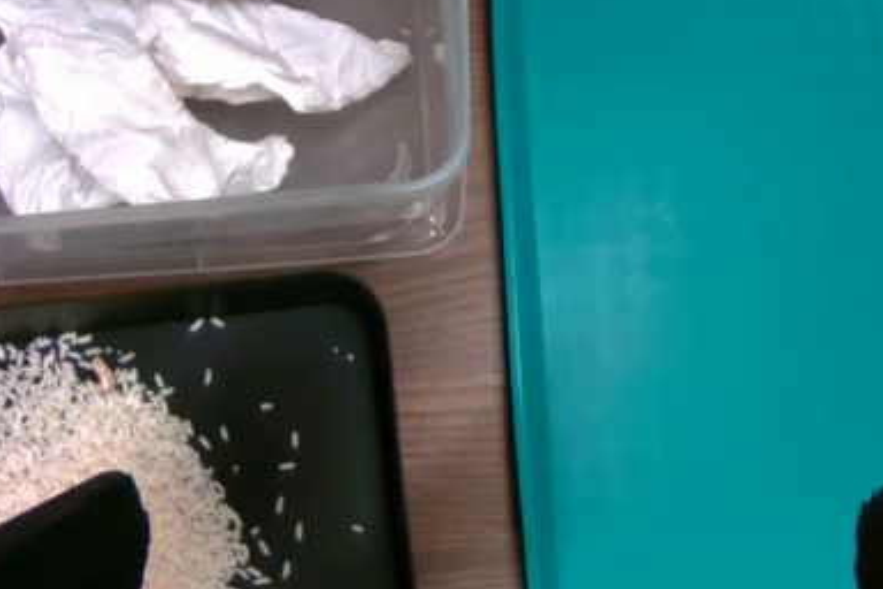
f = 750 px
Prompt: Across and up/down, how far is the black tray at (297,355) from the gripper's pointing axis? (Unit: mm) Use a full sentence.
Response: The alignment correction needed for the black tray at (297,355) in the gripper's own frame is 90 mm left and 111 mm down.

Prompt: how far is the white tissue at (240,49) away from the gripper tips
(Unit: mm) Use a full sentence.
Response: The gap between the jaw tips and the white tissue at (240,49) is about 255 mm.

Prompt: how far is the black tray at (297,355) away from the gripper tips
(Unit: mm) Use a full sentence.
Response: The gap between the jaw tips and the black tray is about 245 mm.

